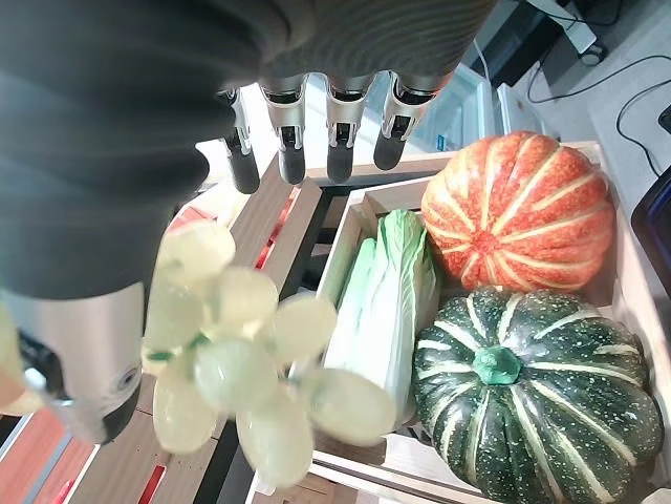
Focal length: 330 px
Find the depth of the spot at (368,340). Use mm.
416
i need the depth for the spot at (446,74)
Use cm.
9.1
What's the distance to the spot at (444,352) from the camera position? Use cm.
37.3
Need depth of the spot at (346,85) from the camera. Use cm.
12.4
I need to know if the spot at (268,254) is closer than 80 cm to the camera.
yes
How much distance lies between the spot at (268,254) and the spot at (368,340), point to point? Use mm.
198
